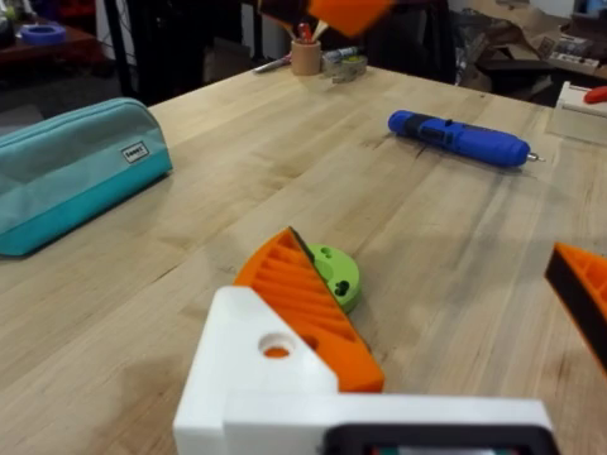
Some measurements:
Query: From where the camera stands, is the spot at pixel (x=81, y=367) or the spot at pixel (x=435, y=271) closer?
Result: spot at pixel (x=81, y=367)
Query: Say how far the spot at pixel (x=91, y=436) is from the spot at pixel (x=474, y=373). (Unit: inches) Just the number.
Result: 11
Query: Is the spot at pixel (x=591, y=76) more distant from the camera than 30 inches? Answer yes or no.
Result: Yes.
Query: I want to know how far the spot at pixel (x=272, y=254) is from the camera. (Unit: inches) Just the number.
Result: 6
